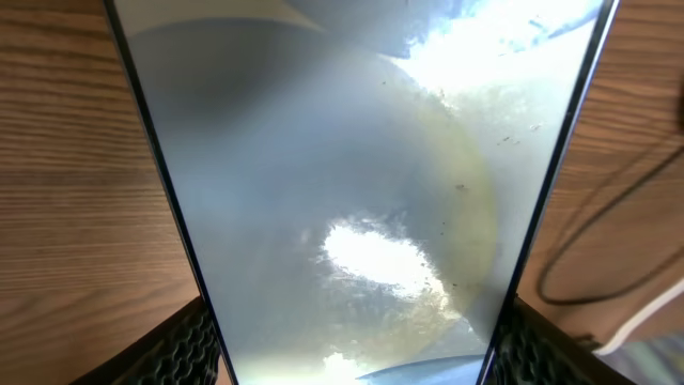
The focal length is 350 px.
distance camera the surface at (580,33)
54 mm
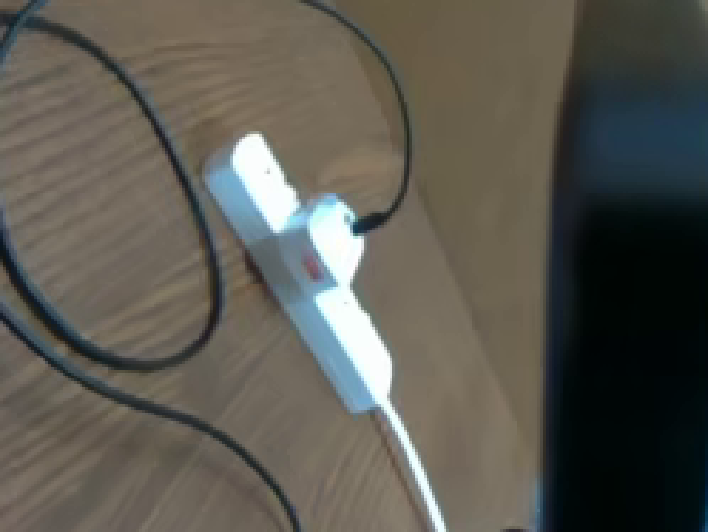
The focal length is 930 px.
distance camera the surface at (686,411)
48 mm
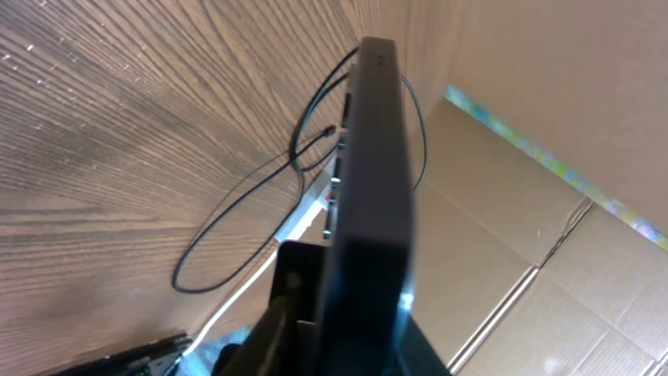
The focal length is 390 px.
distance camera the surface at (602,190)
938 mm
